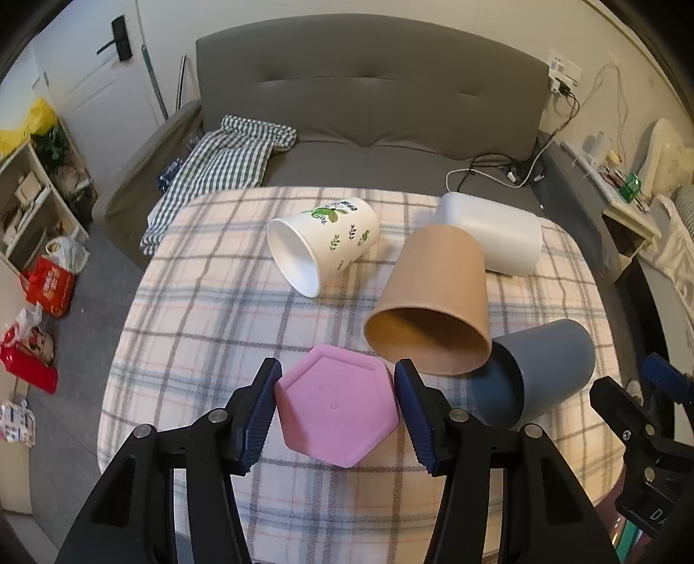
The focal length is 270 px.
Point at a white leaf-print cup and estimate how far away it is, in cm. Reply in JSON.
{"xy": [321, 244], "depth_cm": 19.0}
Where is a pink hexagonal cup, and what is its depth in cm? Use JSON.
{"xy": [337, 407], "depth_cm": 9.6}
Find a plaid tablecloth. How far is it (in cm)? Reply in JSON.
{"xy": [208, 313], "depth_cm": 22.8}
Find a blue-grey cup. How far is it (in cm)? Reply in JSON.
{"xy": [541, 369], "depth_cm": 12.9}
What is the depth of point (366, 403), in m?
0.097
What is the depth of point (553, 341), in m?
0.142
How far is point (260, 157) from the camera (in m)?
0.617
